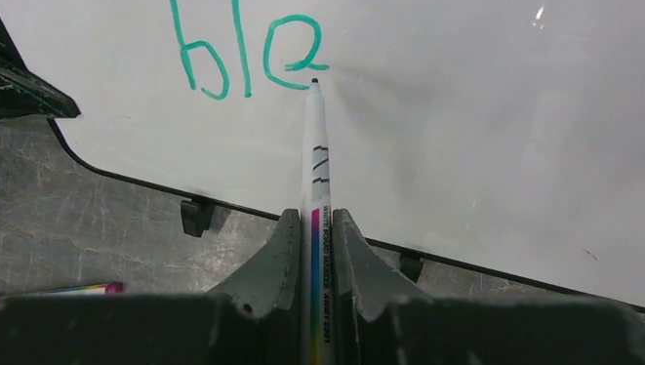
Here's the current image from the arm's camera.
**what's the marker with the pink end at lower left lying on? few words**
on the grey floor

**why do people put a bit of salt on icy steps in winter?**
Salt lowers the freezing point of water, so it helps the ice melt.

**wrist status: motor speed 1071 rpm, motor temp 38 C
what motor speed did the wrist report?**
The wrist reported a motor speed of 1071 rpm.

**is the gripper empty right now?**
No, it's holding a marker.

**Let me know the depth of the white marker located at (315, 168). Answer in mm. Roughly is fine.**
148 mm or so.

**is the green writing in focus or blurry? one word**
Focused

